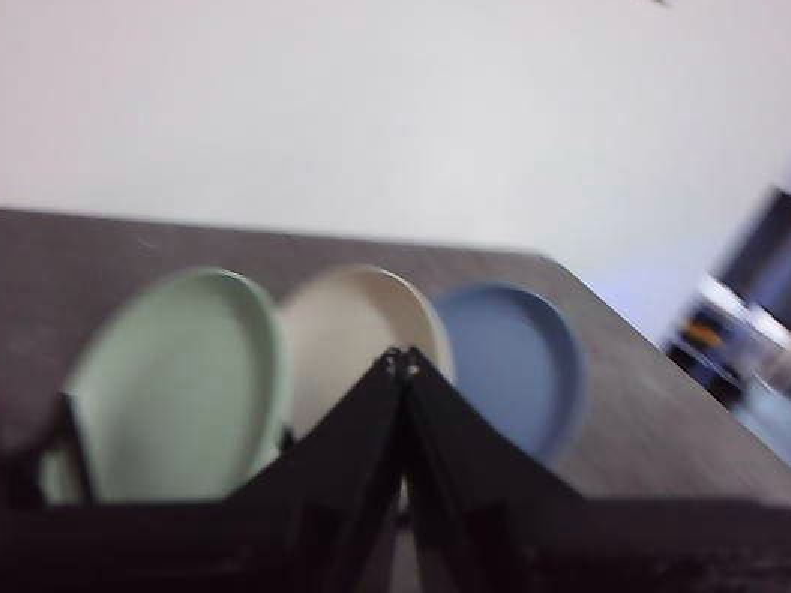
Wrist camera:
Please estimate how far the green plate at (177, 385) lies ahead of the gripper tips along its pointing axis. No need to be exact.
~28 cm

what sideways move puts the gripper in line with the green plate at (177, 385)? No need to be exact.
left 15 cm

